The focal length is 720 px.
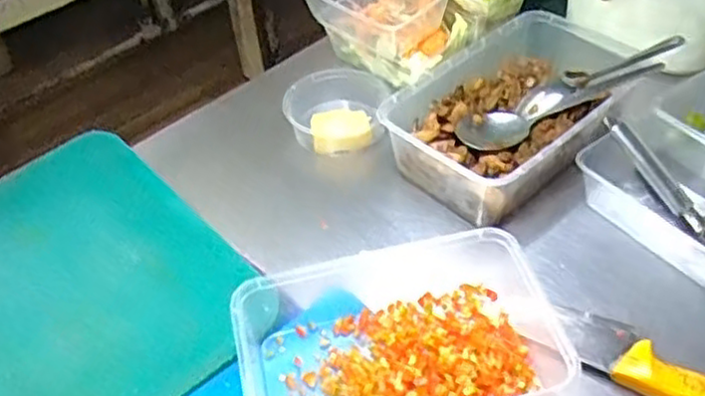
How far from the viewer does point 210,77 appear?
221.3 cm

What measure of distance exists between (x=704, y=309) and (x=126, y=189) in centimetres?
53.4

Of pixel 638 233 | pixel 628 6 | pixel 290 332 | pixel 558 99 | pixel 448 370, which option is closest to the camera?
pixel 448 370

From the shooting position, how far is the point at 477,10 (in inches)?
33.15

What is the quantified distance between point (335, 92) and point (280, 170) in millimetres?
110

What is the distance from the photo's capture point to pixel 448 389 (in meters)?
0.523

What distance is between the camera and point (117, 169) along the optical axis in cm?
72.9

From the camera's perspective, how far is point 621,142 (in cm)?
67.2

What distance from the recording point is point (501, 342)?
560mm

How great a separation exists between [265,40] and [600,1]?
1.484 m

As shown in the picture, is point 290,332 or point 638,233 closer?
point 290,332

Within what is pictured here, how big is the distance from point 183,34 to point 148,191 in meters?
1.488

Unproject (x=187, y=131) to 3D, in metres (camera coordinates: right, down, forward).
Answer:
(-0.184, -0.074, 0.807)

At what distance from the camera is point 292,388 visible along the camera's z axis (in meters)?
0.555

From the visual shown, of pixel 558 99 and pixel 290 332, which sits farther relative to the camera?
pixel 558 99

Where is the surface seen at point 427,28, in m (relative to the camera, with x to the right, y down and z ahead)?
(0.086, -0.193, 0.825)

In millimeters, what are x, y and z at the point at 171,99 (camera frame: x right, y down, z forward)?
(-559, -306, 2238)

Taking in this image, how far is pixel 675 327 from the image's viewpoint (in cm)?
59.6

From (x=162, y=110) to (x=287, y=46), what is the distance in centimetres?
44.4

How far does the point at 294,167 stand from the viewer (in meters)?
0.790

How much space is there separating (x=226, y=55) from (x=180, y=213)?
157.4 cm

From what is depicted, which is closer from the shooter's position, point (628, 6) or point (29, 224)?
point (29, 224)

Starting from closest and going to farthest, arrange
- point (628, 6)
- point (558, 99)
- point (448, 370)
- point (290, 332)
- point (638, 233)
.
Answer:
point (448, 370)
point (290, 332)
point (638, 233)
point (558, 99)
point (628, 6)
